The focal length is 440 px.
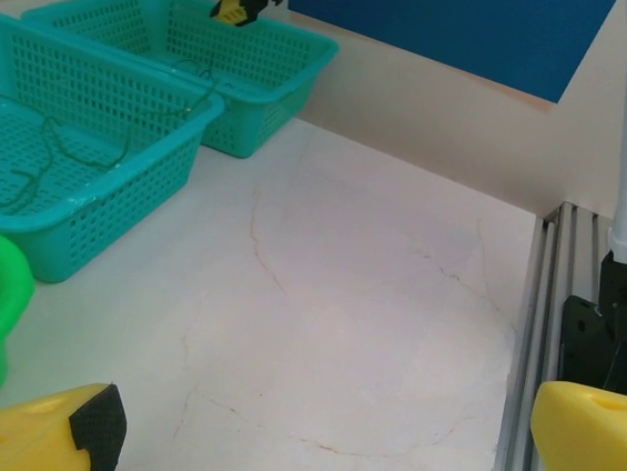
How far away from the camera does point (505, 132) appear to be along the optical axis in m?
0.62

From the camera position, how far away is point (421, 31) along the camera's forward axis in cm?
60.3

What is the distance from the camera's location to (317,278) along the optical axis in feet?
1.44

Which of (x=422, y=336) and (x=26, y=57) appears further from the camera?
(x=26, y=57)

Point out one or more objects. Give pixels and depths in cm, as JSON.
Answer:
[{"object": "bench", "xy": [353, 311], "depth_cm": 41.6}]

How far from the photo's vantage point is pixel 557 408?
84 mm

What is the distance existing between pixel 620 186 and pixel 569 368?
0.18m

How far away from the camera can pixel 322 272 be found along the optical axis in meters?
0.45

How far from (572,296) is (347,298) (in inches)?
10.04

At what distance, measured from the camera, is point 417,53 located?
0.62 m

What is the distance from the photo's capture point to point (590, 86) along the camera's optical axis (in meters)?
0.54

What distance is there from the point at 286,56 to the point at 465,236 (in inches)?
15.45

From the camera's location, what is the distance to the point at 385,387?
0.36 meters

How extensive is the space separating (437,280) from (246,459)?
0.27 m

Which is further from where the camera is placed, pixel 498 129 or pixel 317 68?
pixel 498 129

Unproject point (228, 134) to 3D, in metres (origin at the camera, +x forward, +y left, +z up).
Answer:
(0.541, 0.105, 0.124)

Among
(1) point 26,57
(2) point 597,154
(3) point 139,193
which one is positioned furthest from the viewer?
(2) point 597,154

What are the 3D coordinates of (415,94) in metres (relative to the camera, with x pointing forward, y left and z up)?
(0.651, -0.153, 0.210)
